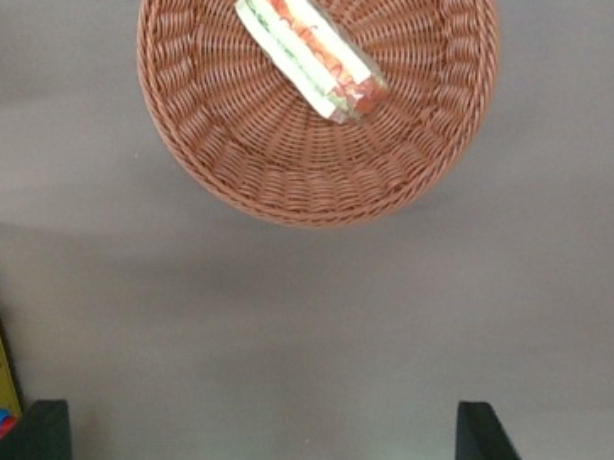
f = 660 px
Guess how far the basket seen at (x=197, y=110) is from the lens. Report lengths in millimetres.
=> 580
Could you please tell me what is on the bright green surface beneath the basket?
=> The surface is actually grey, not bright green.
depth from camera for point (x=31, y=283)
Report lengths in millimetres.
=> 665
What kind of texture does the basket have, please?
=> A woven, wicker-like texture
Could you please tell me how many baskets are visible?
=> One basket
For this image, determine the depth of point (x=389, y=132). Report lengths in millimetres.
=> 589
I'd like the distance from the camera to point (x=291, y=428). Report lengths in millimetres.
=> 719
